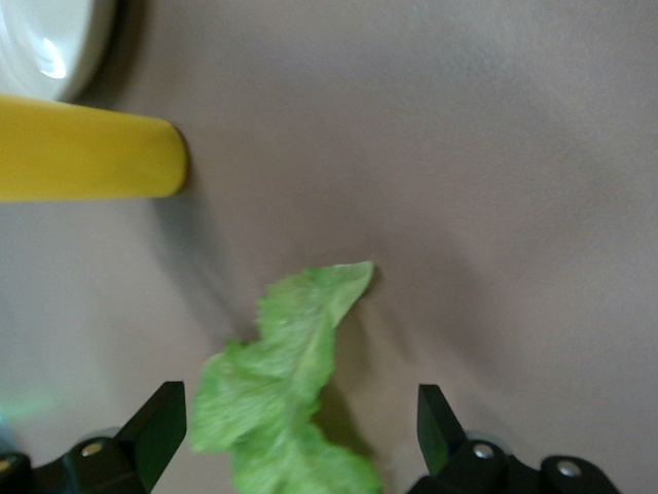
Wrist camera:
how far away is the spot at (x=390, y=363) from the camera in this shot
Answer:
About 19.3 centimeters.
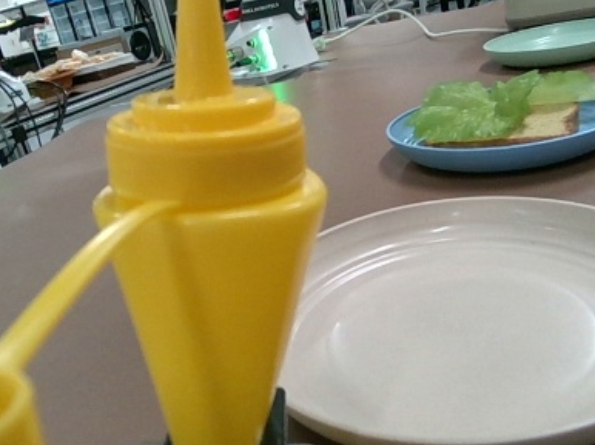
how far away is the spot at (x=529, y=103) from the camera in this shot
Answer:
About 51.0 centimeters.
